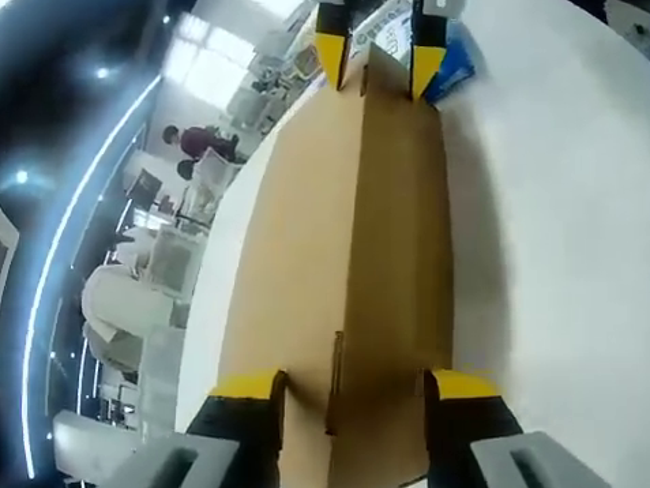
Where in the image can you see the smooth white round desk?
(605,270)

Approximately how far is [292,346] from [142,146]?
21.777 feet

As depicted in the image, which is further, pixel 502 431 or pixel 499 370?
pixel 499 370

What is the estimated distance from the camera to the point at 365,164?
0.438ft

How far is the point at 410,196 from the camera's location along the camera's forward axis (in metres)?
0.147

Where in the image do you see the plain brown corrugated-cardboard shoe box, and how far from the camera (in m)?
(353, 256), 0.115 m

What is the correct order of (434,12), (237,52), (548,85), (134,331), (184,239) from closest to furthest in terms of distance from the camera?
(434,12) < (548,85) < (134,331) < (184,239) < (237,52)

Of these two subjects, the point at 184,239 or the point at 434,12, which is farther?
the point at 184,239

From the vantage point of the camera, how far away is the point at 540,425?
91mm

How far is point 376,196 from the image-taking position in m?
0.131

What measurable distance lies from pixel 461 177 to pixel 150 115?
6.430 metres

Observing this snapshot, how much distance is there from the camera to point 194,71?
4245 mm

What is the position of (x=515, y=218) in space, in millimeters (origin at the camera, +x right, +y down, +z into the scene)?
(117, -16, 148)

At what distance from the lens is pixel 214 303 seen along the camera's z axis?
65.8cm

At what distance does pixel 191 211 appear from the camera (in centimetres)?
325.6

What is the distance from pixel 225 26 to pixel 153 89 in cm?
196.5

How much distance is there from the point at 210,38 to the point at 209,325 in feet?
17.125

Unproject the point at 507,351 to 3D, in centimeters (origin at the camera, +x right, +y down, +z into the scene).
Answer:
(9.9, 5.9, 12.6)

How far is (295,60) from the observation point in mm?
2051
